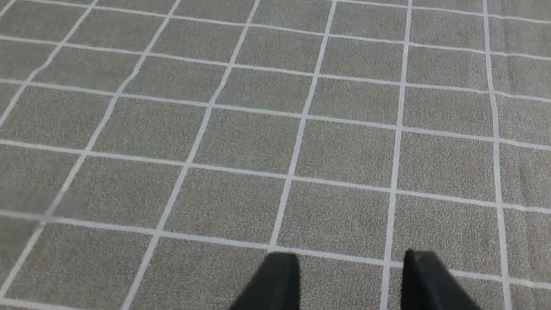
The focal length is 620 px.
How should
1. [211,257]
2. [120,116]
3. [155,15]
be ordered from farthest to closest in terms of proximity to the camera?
[155,15] → [120,116] → [211,257]

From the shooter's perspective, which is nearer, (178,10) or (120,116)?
(120,116)

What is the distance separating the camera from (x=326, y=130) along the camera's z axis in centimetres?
31.4

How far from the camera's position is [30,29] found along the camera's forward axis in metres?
0.378

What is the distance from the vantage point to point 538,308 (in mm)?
241

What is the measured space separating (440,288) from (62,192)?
22.6 cm

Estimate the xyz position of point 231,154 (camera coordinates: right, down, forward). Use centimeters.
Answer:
(-2.1, 0.0, 30.3)

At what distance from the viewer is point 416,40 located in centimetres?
36.9

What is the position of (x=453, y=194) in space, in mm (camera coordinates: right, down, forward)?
(82, 18, 282)

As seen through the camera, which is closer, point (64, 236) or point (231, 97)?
point (64, 236)

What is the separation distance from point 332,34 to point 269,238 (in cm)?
15.6

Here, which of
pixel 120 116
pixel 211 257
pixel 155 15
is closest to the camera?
pixel 211 257

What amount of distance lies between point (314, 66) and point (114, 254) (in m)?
0.153

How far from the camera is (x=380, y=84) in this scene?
13.36 inches

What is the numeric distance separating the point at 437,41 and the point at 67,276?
240 mm

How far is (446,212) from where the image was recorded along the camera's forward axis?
0.275m

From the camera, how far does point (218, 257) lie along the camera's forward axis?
0.262 m

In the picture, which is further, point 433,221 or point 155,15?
point 155,15

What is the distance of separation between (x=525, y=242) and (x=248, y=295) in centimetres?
19.9

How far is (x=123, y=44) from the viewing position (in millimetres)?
367

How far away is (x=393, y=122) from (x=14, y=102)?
0.194m

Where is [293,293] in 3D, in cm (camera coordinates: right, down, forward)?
(0.3, 2.3, 10.6)

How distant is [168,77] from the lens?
0.345 meters
